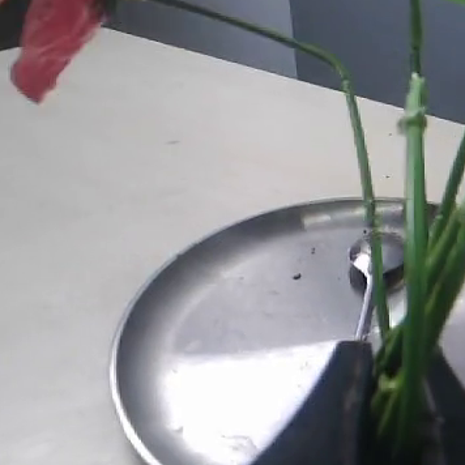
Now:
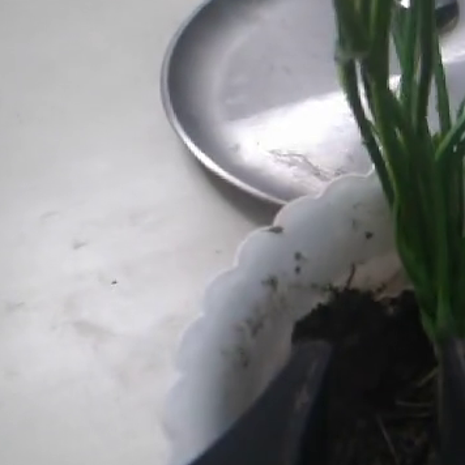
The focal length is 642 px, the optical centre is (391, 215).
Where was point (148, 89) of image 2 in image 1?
[98, 359]
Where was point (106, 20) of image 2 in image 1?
[66, 280]
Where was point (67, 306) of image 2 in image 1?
out of view
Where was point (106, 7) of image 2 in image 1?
[68, 265]
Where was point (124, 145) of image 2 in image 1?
[64, 427]
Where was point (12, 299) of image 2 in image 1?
out of view
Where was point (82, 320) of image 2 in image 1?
out of view
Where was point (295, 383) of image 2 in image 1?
on the gripper
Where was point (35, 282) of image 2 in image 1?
out of view
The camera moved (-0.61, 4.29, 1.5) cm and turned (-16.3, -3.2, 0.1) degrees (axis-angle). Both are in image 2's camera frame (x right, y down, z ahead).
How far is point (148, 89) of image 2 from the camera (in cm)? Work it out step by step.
In image 1: (98, 359)
Lens distortion: small
Without the rotation = (98, 359) rotated by (16.3, 3.2, -0.1) degrees = (146, 173)
Disparity in y = 173 - 89 = 84 px
Pixels from centre = 173 - 215 = -42 px
Depth = (focal length · move down - pixels from centre · move ahead) / disparity = (642 · 4.29 - (-42) · 1.5) / 84 = (2754.18 - (-63)) / 84 = 2817.18 / 84 = 33.5 cm
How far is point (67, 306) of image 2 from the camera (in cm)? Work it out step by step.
In image 1: out of view, so can't triangulate
Depth ≈ 24.5 cm
